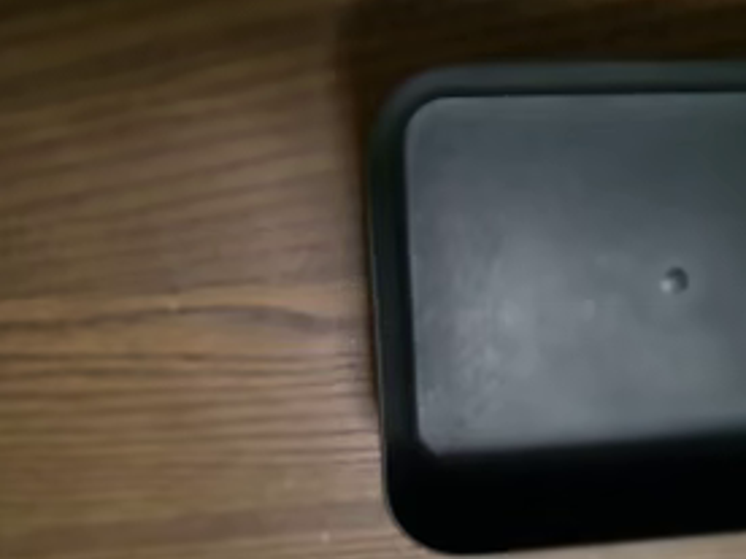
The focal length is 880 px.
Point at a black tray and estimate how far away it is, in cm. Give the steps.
Pixel: (709, 249)
Edges: (715, 66), (720, 530)
Size in pixels = sqrt((720 - 715)^2 + (530 - 66)^2) = 464 px
Actual size: about 13.6 cm
Distance = focal length * actual size / size in pixels = 880 * 13.6 / 464 = 25.8 cm
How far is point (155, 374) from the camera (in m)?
0.264
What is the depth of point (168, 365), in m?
0.264
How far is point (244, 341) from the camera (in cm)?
26.4
